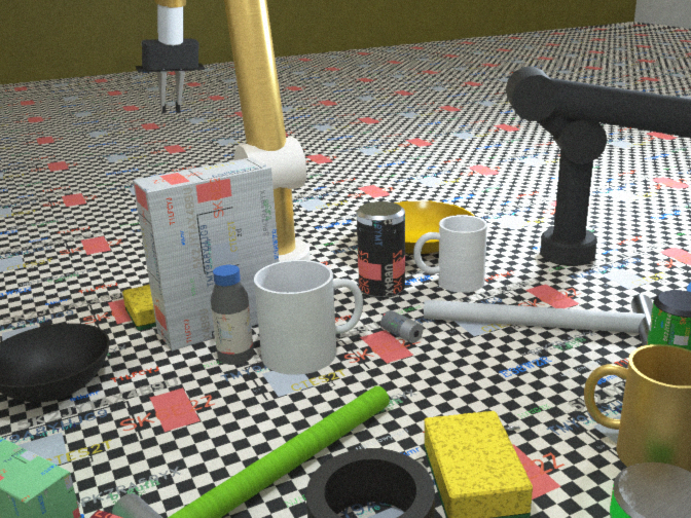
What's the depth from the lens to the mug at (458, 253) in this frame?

99.9 centimeters

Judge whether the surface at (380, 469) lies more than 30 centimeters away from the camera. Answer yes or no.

yes

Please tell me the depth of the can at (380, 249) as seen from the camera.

98.1 centimeters

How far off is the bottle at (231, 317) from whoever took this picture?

84.8 centimeters

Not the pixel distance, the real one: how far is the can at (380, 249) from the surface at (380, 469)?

39.6 centimeters

